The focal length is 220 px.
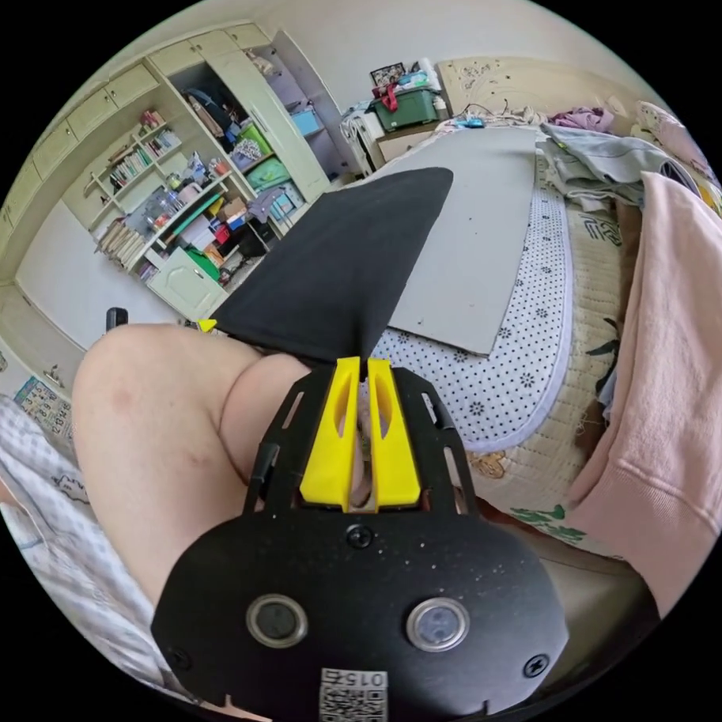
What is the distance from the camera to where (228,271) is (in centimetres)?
245.2

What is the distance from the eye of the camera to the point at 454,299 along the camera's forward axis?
0.718ft

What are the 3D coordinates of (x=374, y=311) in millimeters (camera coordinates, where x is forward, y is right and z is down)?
(228, 14, -52)

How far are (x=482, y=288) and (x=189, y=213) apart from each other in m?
2.676

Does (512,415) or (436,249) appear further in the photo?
(436,249)

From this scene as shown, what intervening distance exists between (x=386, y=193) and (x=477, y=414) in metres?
0.409

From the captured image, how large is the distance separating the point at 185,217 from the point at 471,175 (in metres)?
2.523

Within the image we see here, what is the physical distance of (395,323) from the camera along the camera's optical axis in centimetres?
23.3

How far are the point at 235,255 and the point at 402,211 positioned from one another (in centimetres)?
293.2

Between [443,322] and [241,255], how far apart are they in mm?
3123

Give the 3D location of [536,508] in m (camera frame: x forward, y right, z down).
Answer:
(0.161, 0.189, 0.158)

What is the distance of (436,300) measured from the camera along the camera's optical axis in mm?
227

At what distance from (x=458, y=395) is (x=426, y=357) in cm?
4.8

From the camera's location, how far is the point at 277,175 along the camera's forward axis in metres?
1.940

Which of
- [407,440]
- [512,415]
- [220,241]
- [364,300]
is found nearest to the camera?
[407,440]

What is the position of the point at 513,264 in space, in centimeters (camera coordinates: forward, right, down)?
(21.2, 17.9, -11.4)

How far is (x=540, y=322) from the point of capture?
0.171 meters

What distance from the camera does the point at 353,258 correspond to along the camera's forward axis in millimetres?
284

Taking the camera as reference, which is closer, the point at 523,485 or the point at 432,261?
the point at 523,485

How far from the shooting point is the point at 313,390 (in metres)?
0.095

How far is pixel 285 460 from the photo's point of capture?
0.066 metres

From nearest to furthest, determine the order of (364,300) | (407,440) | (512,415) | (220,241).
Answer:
1. (407,440)
2. (512,415)
3. (364,300)
4. (220,241)
